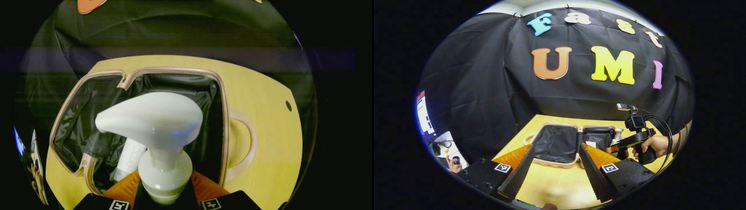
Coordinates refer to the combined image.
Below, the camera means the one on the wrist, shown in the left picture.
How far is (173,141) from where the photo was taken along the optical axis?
6.7 centimetres

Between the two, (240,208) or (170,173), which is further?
(170,173)

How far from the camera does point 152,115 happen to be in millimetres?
68

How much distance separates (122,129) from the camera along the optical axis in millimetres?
65

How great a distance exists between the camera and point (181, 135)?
0.07 metres

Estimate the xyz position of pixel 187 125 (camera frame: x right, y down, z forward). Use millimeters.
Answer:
(1, 12, 68)

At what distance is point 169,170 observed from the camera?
3.46 inches

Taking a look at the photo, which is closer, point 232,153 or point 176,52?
point 232,153

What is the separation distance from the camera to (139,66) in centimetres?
42.5

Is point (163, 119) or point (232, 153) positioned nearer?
point (163, 119)

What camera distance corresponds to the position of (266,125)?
30.0 centimetres

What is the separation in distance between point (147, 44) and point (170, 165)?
0.46 meters

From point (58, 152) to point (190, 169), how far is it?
0.36m

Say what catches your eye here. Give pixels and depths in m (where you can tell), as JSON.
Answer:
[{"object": "open suitcase", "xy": [224, 129]}, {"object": "white pump bottle", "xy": [156, 137], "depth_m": 0.064}, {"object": "tube", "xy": [130, 157]}]

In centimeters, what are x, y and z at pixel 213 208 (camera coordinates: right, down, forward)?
(2.2, 7.2, 5.7)

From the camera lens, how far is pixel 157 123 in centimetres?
6.5
